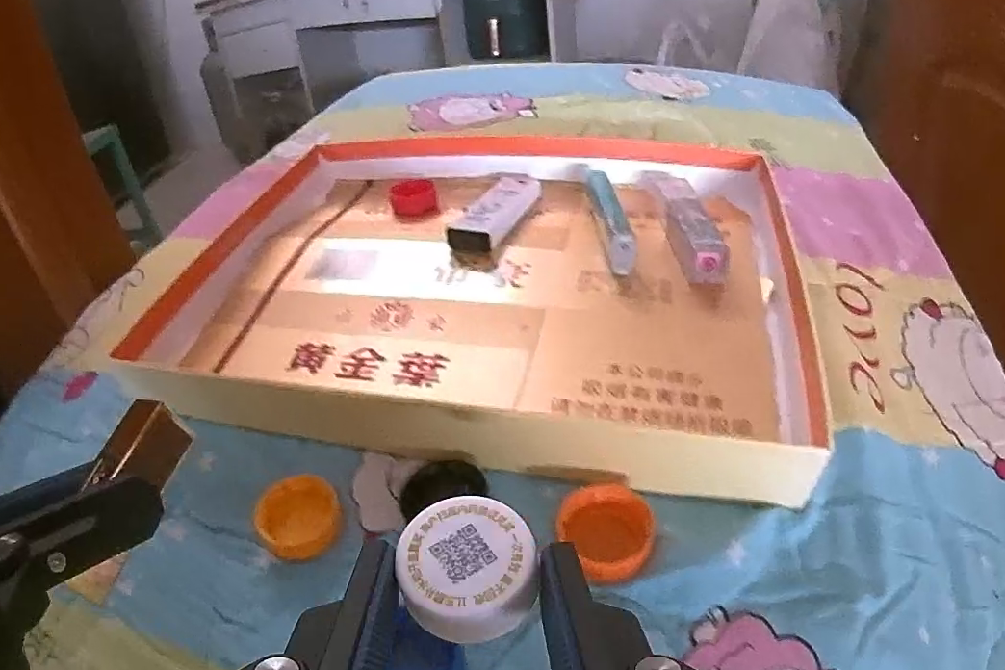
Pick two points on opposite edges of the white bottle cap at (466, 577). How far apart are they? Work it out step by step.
True span ≈ 3.2 cm
Edges: (466, 494), (466, 645)
Span in pixels = 645 - 494 = 151 px
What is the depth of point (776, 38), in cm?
108.7
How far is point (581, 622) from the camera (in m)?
0.092
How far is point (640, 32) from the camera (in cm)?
167.7
